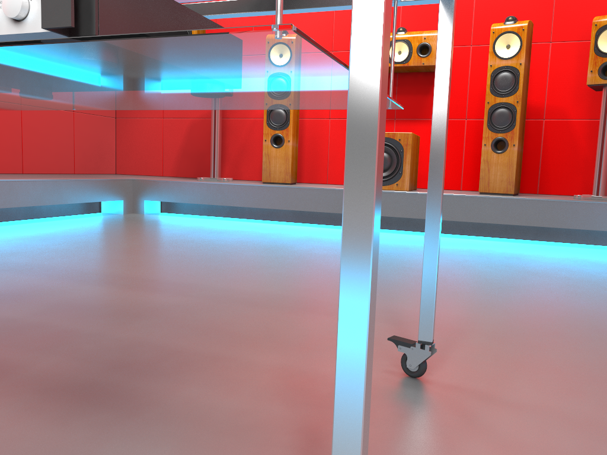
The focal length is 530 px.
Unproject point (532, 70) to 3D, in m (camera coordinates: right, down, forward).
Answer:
(1.53, -1.05, 3.51)

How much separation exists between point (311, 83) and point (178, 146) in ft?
13.2

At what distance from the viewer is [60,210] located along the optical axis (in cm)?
340

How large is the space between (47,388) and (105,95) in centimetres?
49

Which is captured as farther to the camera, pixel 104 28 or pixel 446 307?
pixel 446 307

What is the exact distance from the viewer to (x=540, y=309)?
1469mm

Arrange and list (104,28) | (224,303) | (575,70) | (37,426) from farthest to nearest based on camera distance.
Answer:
(575,70) > (224,303) > (37,426) > (104,28)

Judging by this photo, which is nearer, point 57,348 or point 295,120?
point 57,348

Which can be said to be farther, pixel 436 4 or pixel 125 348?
pixel 436 4

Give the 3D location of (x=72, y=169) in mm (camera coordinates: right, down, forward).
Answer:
(-1873, -468, 4254)

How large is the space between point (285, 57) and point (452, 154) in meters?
3.41

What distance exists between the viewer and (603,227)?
275 centimetres

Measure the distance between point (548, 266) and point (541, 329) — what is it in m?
1.00

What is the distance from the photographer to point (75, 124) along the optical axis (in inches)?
168

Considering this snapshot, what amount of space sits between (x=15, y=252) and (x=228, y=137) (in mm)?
2474

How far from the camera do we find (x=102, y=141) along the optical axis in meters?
4.56

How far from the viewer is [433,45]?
3.49 meters

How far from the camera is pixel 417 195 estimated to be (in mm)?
3066

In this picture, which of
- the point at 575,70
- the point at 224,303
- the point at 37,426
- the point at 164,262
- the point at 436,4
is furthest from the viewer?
the point at 436,4

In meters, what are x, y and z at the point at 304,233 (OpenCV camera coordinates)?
(0.01, 0.04, 2.98)

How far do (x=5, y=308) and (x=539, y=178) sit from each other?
10.8 feet

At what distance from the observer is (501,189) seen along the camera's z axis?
10.3 ft

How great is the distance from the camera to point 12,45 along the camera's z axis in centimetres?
51
